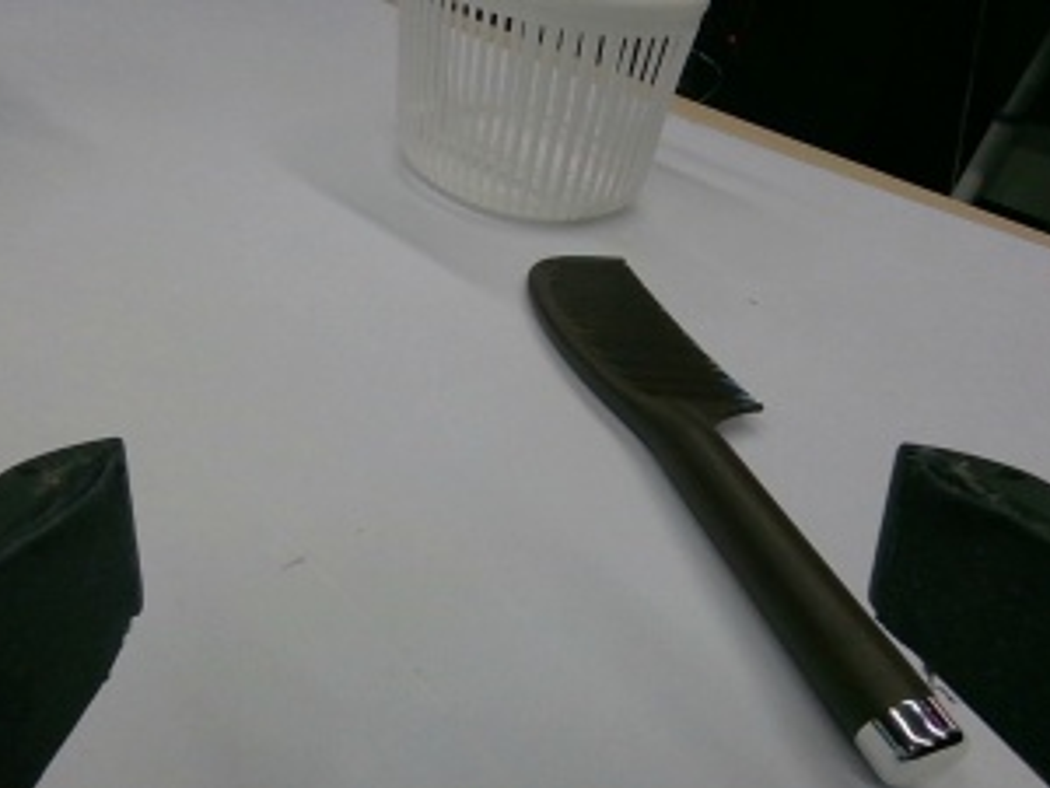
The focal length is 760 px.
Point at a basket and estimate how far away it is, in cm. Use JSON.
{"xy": [544, 103], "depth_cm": 30.4}
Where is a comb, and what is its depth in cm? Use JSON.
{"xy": [715, 481], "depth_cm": 20.7}
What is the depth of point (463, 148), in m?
0.333
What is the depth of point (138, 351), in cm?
25.0
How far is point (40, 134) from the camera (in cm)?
37.0
